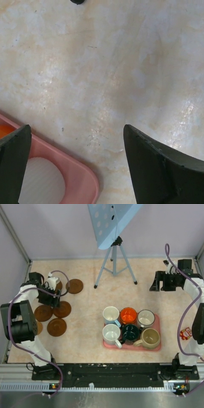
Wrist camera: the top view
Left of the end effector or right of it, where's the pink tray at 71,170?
left
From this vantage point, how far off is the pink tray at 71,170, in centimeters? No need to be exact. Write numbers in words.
twenty-eight centimetres
